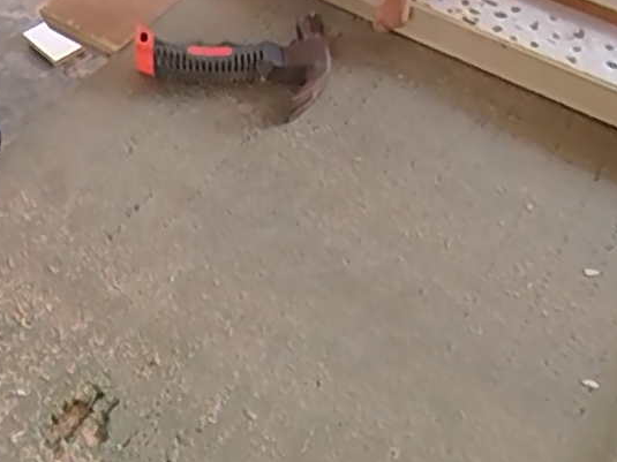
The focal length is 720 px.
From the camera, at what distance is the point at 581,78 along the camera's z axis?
1.899 ft

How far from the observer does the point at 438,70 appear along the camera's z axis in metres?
0.614

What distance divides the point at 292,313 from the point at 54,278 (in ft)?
0.516

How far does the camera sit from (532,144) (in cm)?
57.5

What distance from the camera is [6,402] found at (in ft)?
1.352

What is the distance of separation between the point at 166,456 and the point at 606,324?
0.290 m

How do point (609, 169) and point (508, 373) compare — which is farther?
point (609, 169)

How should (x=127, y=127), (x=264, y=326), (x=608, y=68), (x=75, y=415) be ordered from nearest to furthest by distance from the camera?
(x=75, y=415) → (x=264, y=326) → (x=127, y=127) → (x=608, y=68)

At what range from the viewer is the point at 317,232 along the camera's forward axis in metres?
0.510

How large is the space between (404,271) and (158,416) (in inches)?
7.35

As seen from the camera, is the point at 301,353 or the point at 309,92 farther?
the point at 309,92

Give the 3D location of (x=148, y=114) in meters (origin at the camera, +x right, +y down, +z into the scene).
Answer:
(-0.126, -0.092, 0.556)

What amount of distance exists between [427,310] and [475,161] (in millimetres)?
137

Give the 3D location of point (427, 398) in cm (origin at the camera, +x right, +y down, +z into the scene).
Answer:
(7.0, 9.9, 44.4)

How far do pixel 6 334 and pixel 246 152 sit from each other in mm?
216

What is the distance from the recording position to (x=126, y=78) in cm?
57.4

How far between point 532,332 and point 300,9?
13.36 inches

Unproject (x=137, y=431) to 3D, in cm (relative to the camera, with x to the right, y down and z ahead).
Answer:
(-9.9, 11.5, 41.4)

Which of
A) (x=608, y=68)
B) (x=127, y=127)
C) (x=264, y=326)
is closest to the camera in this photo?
(x=264, y=326)

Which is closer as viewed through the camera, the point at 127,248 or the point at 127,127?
the point at 127,248

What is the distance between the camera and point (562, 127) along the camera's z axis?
591 mm

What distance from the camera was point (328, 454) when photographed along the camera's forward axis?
16.57 inches

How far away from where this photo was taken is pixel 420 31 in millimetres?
621
